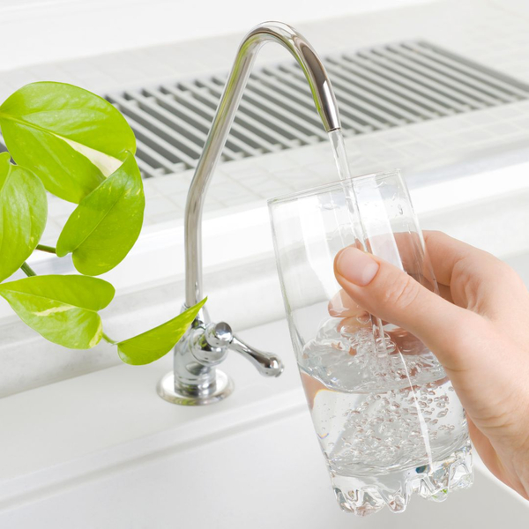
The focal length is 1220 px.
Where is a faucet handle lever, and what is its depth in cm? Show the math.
Pixel: (258, 358)
Edges: (232, 341), (281, 372)
Size in pixels = sqrt((281 - 232)**2 + (372 - 341)**2) = 58 px
Real size ~ 3.4 cm
Distance = focal length * real size / size in pixels = 1220 * 3.4 / 58 = 71.5 cm
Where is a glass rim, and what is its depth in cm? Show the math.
Pixel: (330, 186)
Edges: (266, 202), (398, 170)
Size in pixels = sqrt((398 - 266)**2 + (202 - 170)**2) = 136 px
Real size ~ 6.3 cm
Distance = focal length * real size / size in pixels = 1220 * 6.3 / 136 = 56.5 cm
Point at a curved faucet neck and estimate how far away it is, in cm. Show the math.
Pixel: (227, 120)
Edges: (187, 305), (298, 33)
Size in pixels = sqrt((298 - 187)**2 + (305 - 33)**2) = 294 px
Real size ~ 14.4 cm
Distance = focal length * real size / size in pixels = 1220 * 14.4 / 294 = 59.8 cm
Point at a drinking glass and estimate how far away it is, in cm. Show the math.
Pixel: (366, 353)
Edges: (326, 186), (406, 506)
Size in pixels = sqrt((406 - 326)**2 + (506 - 186)**2) = 330 px
Real size ~ 15.6 cm
Distance = focal length * real size / size in pixels = 1220 * 15.6 / 330 = 57.7 cm
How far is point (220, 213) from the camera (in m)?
0.791
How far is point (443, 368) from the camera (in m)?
0.583
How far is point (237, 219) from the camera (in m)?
0.783
